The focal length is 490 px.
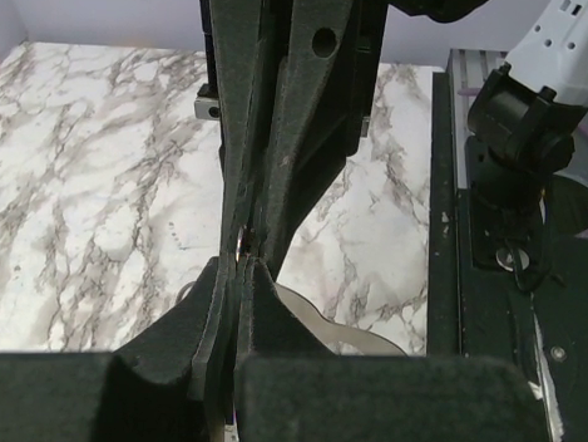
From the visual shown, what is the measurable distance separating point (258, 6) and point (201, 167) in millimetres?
451

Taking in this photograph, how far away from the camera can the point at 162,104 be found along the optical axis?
691 mm

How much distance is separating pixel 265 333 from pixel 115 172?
55.9 centimetres

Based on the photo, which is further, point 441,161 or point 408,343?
point 441,161

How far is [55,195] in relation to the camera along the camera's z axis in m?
0.571

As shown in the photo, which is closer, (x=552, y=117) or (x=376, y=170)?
(x=552, y=117)

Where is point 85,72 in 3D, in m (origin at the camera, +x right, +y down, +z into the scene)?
(-0.334, -0.239, 0.760)

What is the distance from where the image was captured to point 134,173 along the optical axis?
1.949ft

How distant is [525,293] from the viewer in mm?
468

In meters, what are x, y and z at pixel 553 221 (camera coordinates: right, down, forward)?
(0.269, 0.000, 0.526)

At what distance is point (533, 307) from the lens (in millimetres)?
458

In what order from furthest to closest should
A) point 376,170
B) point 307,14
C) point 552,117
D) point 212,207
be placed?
point 376,170 → point 212,207 → point 552,117 → point 307,14

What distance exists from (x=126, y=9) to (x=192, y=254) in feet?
1.671

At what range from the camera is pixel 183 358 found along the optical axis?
2.96 inches

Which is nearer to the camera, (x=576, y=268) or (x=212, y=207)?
(x=576, y=268)

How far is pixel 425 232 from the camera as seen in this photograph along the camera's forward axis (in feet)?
1.715

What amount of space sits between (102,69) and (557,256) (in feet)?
2.239

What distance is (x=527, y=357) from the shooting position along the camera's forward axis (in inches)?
16.90

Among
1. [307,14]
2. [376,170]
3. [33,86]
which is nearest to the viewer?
[307,14]

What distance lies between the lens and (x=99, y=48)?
0.809m

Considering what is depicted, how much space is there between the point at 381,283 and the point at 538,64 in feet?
0.767

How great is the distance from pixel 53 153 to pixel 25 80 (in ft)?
0.705

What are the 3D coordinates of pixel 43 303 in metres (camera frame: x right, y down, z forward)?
(-0.248, 0.081, 0.470)
